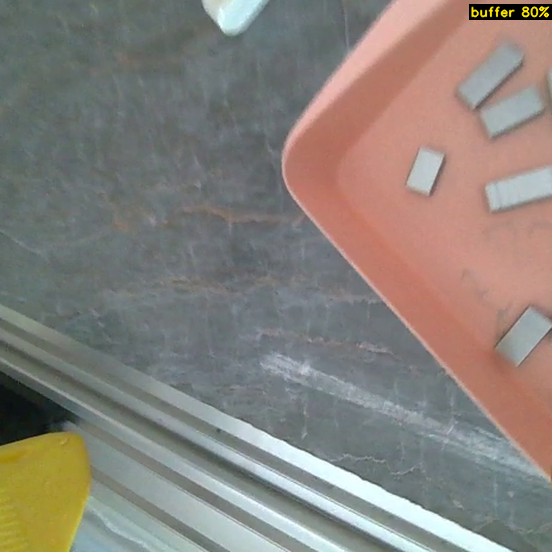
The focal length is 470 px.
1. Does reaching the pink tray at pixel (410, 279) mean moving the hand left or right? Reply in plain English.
The pink tray at pixel (410, 279)? right.
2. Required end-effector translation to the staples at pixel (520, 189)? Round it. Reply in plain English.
8 cm to the right, 2 cm up and 12 cm forward in the gripper frame.
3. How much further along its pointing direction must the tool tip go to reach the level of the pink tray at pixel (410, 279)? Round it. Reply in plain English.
Still 13 cm.
